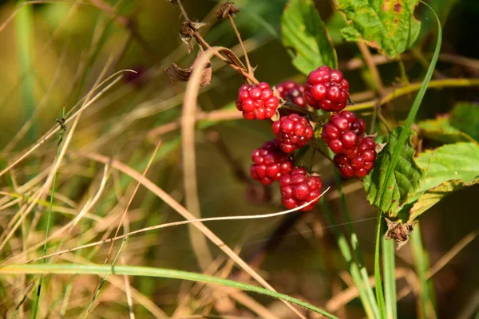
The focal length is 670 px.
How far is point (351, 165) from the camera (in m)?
0.224
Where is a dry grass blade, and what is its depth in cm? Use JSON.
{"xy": [172, 225], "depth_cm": 24.6}
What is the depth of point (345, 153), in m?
0.221
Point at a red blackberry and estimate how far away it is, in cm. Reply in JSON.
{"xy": [326, 89], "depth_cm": 21.8}
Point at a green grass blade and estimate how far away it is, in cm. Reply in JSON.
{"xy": [356, 249], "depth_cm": 24.3}
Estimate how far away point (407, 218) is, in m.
0.228
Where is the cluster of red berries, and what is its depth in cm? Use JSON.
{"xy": [302, 131], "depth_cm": 21.7}
